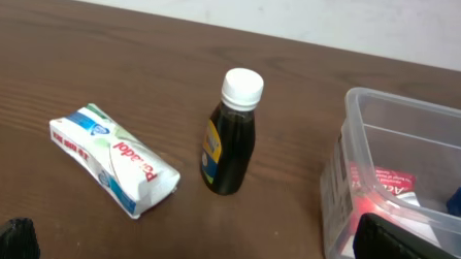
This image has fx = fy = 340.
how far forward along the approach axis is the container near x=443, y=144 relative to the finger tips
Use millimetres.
177 millimetres

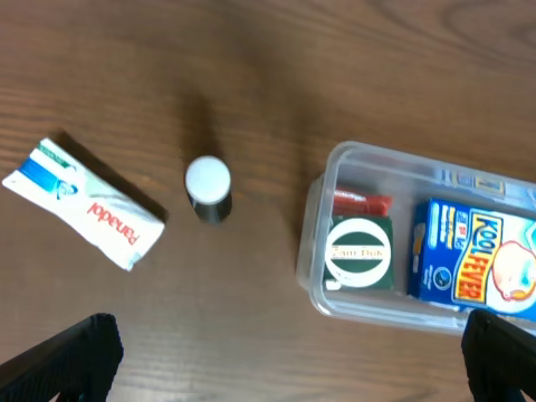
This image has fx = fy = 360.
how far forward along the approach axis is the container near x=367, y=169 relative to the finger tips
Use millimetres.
226 millimetres

